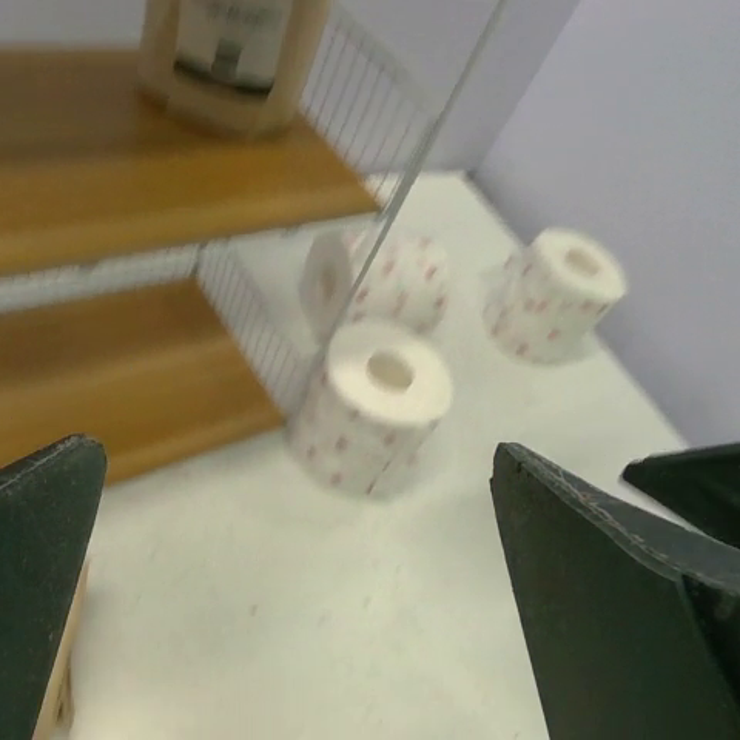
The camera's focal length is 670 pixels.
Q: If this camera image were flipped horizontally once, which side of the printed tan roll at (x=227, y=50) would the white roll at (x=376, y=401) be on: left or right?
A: left
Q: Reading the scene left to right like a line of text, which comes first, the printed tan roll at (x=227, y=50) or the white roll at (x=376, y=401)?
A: the printed tan roll
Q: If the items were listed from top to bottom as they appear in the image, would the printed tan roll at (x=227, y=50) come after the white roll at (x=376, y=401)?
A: no
